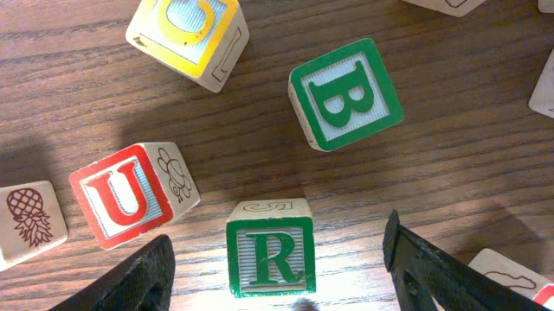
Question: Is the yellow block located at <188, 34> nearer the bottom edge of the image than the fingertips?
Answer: No

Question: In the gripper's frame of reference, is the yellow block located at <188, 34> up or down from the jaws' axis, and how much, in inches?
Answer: Up 2.7in

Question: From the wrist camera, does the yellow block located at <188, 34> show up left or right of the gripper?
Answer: Left

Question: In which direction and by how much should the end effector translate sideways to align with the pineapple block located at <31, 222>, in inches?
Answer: Left 3.9in

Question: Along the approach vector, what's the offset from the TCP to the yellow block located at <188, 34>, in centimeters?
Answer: 2.9cm

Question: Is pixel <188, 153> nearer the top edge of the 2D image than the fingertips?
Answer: Yes

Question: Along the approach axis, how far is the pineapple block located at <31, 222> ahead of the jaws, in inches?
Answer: 0.7in

